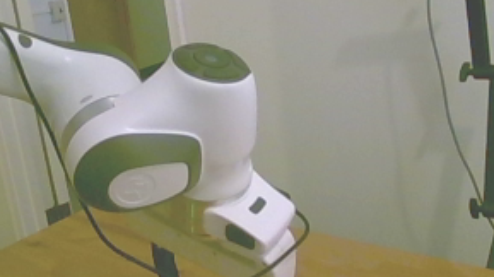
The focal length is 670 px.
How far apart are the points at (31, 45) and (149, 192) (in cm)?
16.8
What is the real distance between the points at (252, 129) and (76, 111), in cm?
15.5
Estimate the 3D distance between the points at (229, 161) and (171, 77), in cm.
9.6
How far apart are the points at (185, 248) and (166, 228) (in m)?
0.030
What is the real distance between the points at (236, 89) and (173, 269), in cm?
29.1
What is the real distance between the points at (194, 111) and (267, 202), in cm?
14.2
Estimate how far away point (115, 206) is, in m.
0.566
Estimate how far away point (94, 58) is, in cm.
63.0
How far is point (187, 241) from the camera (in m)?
0.711
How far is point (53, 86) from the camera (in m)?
0.620
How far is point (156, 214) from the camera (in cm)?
72.1
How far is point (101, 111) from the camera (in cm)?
56.7
